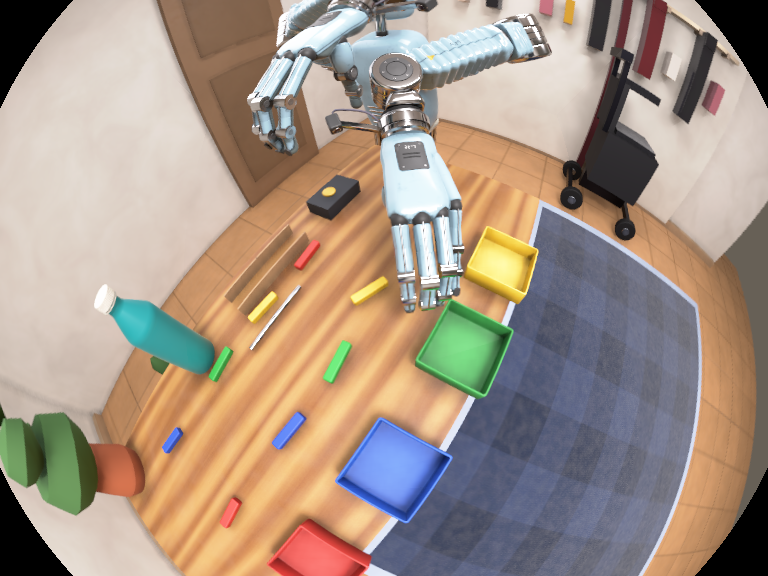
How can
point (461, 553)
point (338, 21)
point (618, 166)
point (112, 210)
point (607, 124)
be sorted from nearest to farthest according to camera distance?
1. point (338, 21)
2. point (461, 553)
3. point (112, 210)
4. point (607, 124)
5. point (618, 166)

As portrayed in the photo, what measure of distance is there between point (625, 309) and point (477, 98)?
2233mm

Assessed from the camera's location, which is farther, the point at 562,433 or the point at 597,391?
the point at 597,391

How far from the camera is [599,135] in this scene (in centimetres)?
115.5

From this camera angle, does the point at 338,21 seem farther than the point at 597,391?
No

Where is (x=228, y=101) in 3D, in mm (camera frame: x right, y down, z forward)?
(-1016, -1218, 1133)

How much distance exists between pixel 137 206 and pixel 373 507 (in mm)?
1856

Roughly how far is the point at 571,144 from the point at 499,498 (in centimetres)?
276.1

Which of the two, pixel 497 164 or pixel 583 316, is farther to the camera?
pixel 497 164

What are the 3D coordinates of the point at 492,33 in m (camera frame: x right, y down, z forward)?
(0.156, -0.366, 0.211)

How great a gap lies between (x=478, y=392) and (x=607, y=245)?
1.933 m

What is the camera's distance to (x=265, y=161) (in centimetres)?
167.8

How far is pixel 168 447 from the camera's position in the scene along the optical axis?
25.8 centimetres

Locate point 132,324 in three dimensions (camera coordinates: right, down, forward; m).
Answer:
(-0.307, 0.045, 0.201)

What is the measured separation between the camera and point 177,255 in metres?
1.415

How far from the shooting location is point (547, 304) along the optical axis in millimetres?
1194

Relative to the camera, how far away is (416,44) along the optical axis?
0.467m

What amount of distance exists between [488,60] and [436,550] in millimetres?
1503

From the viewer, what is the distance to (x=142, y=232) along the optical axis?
1.093 metres

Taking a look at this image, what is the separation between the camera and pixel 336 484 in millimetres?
255

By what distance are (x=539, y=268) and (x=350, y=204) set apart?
1.275 metres

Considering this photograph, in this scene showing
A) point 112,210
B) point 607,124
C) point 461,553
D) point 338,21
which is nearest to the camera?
point 338,21

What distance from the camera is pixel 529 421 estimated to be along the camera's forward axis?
36.07 inches
